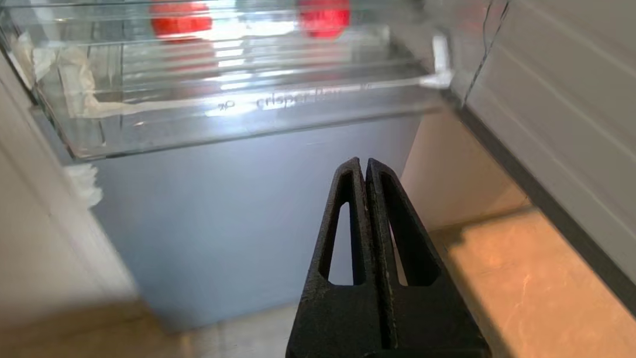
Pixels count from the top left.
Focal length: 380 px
(1) From the camera, how far is point 593,234?
Solution: Somewhere near 36.9 centimetres.
(2) Distance of point 593,234 relative to point 429,194?
Solution: I get 61.1 centimetres.
(3) What is the true 3D distance from point 253,18 to point 473,17?
Solution: Best guess: 27.7 centimetres.
(4) what depth is point 204,337 at
Solution: Somewhere near 105.1 centimetres.
(5) What's the depth to point 253,18?
Solution: About 49.2 centimetres from the camera.
(6) I need to know: is point 429,194 over 43 centimetres from the camera? Answer yes or no.
Solution: Yes.
(7) Between point 591,254 and point 481,316, what's the distance?
Solution: Just about 87.0 centimetres.
